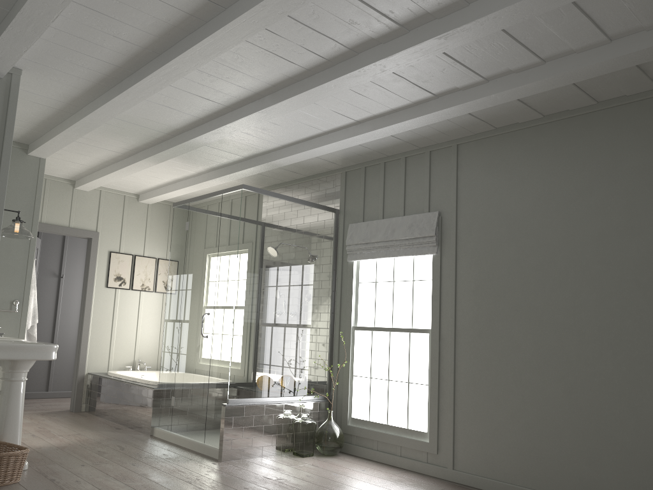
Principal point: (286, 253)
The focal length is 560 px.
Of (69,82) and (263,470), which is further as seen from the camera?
(263,470)

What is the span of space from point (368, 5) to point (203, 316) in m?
3.08

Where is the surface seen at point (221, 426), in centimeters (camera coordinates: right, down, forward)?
(-55, 143, 468)

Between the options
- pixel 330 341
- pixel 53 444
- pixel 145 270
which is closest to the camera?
pixel 53 444

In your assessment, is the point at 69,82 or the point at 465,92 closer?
the point at 465,92

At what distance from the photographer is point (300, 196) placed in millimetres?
6236

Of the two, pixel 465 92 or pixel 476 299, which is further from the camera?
pixel 476 299

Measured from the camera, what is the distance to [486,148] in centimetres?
456

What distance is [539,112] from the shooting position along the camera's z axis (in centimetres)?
416

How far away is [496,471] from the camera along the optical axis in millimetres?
4150

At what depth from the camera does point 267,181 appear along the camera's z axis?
6463 mm

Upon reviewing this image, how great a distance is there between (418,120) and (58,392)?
6.30 metres

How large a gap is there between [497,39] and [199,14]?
168 cm

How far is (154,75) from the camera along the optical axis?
12.0ft

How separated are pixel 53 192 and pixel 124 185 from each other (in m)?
0.83

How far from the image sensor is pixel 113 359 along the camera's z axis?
7.09m

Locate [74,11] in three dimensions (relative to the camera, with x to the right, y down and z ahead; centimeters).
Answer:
(-118, -135, 314)

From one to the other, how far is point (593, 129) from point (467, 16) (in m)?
1.66

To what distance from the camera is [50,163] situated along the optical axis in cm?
623

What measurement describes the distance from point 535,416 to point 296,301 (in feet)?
7.40

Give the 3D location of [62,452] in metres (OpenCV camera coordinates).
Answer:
(-1.85, 1.64, 4.64)

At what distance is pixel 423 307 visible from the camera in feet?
16.0

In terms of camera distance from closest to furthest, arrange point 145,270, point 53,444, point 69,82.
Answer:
point 69,82, point 53,444, point 145,270
